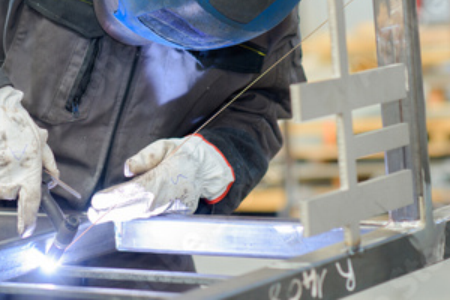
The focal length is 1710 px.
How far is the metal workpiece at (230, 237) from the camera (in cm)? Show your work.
Edge pixels: (115, 229), (341, 241)
True size ~ 27.2 cm
Size in the image = sqrt((341 - 115)**2 + (241 - 229)**2) = 226 px
Distance = focal length * true size / size in the image = 1710 * 27.2 / 226 = 205.8 cm
